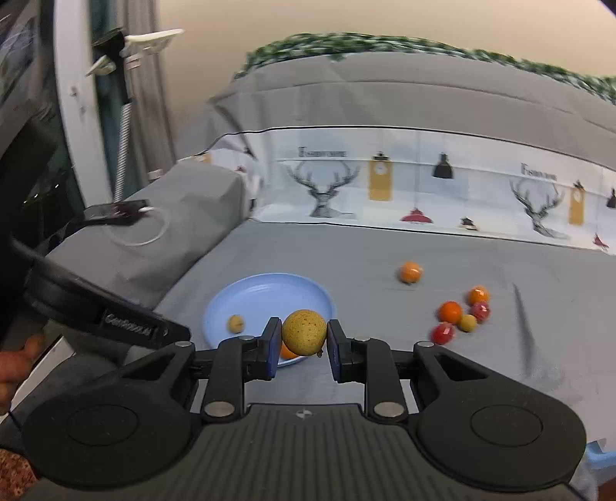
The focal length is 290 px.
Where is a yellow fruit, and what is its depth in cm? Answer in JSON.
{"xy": [304, 327], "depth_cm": 13.2}
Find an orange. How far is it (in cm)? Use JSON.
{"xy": [450, 312], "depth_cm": 39.5}
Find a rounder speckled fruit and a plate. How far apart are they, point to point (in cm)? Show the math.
Rounder speckled fruit: at (467, 324), depth ≈ 37.8 cm
Plate: at (257, 298), depth ≈ 47.4 cm
Offset across the image ≈ 32.5 cm
Depth offset = 47.4 − 37.8 = 9.6 cm
Total distance = √(offset across the image² + depth offset²) = √(32.5² + 9.6²) = 33.9 cm
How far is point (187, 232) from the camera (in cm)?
51.1
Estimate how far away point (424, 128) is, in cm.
63.4
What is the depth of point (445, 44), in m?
0.606
